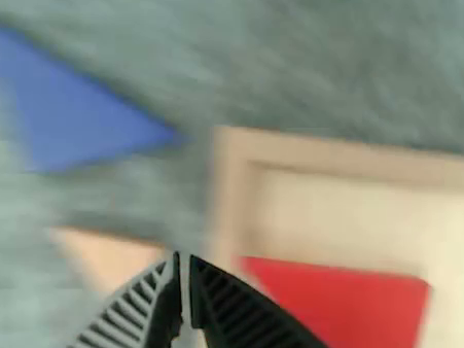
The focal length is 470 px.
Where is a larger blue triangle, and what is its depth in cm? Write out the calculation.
Location: (56, 112)
Edges: (28, 157), (81, 71)
Size in the image = sqrt((81 - 28)**2 + (157 - 71)**2) = 101 px
True size ~ 2.9 cm
Distance = focal length * true size / size in the image = 470 * 2.9 / 101 = 13.5 cm
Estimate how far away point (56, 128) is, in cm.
13.2
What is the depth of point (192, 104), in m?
0.140
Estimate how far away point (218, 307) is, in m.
0.106
